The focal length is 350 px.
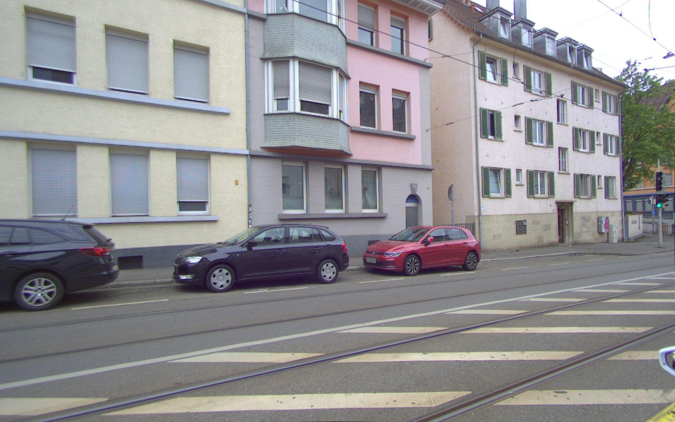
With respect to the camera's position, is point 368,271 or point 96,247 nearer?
point 96,247

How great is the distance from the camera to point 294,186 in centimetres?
1312

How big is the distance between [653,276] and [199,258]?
1174 centimetres

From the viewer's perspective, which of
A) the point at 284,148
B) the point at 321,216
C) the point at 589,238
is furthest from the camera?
the point at 589,238

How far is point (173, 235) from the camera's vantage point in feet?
34.0

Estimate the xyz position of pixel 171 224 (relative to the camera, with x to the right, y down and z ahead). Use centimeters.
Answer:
(-503, 30, 1032)

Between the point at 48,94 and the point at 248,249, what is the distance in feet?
21.9

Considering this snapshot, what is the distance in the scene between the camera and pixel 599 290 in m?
7.43

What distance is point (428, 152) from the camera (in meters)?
15.9

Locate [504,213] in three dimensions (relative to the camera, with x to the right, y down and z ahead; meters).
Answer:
(8.91, 0.02, 18.74)

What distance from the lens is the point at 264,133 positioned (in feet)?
38.6

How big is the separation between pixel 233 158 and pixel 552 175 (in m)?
19.3

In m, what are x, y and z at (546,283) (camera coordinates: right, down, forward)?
(4.85, 1.59, 8.14)

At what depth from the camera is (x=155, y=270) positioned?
8.88m

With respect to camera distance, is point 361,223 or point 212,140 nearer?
point 212,140

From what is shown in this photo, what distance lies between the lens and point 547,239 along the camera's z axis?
68.6 ft

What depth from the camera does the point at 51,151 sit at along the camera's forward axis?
9066mm

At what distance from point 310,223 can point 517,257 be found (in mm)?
8781

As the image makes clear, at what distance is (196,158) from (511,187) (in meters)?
16.2

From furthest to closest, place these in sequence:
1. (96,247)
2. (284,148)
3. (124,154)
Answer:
(284,148) → (124,154) → (96,247)

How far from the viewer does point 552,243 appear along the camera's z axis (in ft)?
66.1

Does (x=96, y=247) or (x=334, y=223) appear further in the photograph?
(x=334, y=223)

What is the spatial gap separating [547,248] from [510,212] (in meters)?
2.58
